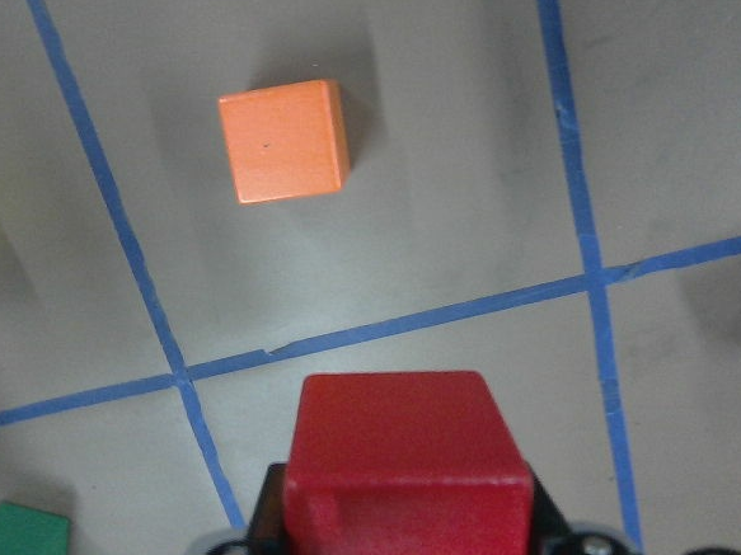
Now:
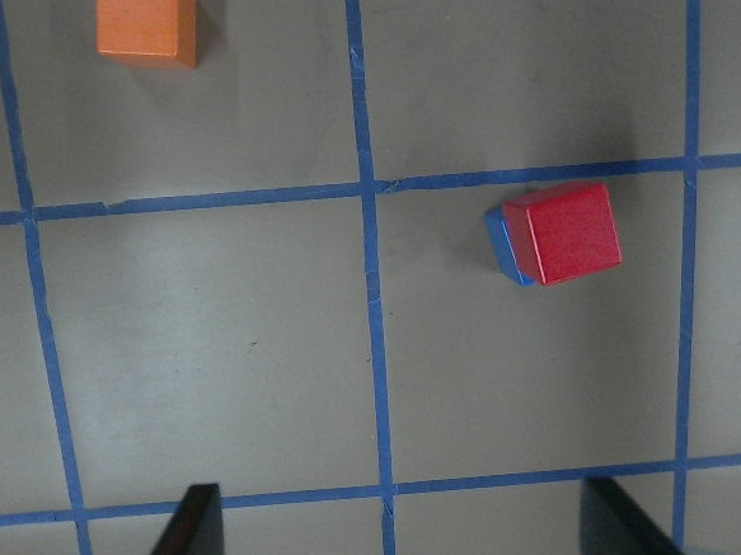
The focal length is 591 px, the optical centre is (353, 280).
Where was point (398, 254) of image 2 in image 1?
[642, 353]
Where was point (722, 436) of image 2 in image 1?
out of view
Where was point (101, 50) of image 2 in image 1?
[242, 197]
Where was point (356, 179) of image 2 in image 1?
[579, 271]
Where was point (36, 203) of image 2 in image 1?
[187, 362]
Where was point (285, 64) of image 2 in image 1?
[467, 143]
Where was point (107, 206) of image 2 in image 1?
[269, 353]
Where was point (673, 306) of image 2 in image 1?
out of view
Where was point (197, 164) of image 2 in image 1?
[369, 288]
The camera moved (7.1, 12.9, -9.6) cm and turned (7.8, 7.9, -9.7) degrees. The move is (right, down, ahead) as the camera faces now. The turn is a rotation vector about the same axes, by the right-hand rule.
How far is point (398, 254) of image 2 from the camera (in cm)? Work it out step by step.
In image 1: (642, 353)
Lens distortion: small
Corrected for the turn = (642, 353) rotated by (-7.8, -7.9, 9.7) degrees = (532, 470)
Parallax in y = 470 - 254 = 216 px
Pixels from centre = 470 - 280 = 190 px
Depth = (focal length * move down - pixels from centre * move ahead) / parallax = (591 * 12.9 - 190 * (-9.6)) / 216 = (7623.9 - (-1824)) / 216 = 9447.9 / 216 = 43.7 cm
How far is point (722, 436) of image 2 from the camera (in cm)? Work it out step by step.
In image 1: out of view, so can't triangulate
Depth: about 47.0 cm
